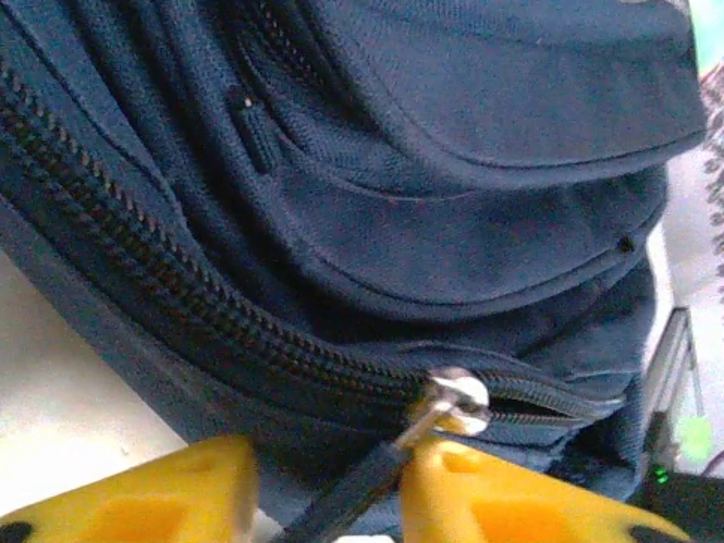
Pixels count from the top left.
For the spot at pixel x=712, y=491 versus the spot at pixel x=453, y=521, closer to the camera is the spot at pixel x=453, y=521.
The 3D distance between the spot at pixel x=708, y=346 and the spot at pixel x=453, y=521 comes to 29.9 in.
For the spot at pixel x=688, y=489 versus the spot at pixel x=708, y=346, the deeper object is the spot at pixel x=708, y=346.
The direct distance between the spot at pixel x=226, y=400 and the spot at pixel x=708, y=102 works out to 27.6 in.
